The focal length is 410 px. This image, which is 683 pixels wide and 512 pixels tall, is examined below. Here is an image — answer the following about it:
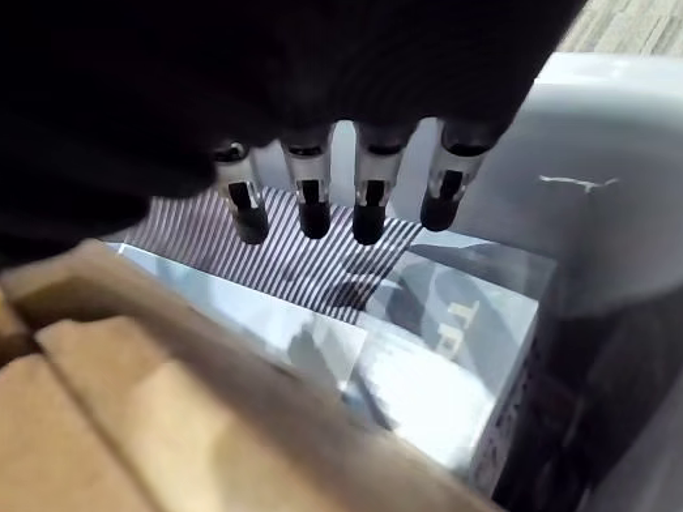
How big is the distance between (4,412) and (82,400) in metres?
0.014

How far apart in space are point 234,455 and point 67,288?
2.62 inches

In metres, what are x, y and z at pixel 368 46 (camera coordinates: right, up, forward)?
(0.004, 0.031, 0.064)

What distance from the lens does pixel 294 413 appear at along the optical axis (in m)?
0.087

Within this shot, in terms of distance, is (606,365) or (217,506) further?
(606,365)

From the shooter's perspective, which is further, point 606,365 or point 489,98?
point 606,365

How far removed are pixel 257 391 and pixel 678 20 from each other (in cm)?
80.8

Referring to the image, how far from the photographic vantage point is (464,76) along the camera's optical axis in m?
0.078

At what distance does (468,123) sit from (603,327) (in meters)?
0.187

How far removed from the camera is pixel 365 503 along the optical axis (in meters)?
0.072

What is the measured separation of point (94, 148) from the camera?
0.060 metres

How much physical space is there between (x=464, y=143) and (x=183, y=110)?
0.074 meters

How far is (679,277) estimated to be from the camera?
0.612 ft

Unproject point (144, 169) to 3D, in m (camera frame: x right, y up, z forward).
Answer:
(-0.032, 0.014, 0.067)

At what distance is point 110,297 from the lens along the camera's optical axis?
0.106 meters

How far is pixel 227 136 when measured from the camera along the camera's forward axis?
0.074 metres

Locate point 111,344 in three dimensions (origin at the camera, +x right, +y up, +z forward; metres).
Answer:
(-0.046, -0.018, 0.081)

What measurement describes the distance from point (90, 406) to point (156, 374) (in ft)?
0.039

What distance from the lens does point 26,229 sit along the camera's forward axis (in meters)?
0.064

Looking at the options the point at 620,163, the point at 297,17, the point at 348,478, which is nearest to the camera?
the point at 297,17

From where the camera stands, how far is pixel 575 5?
0.072 meters

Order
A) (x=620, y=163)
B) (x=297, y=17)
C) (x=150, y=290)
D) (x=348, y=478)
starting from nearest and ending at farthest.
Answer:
(x=297, y=17), (x=348, y=478), (x=150, y=290), (x=620, y=163)

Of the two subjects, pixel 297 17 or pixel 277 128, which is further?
pixel 277 128
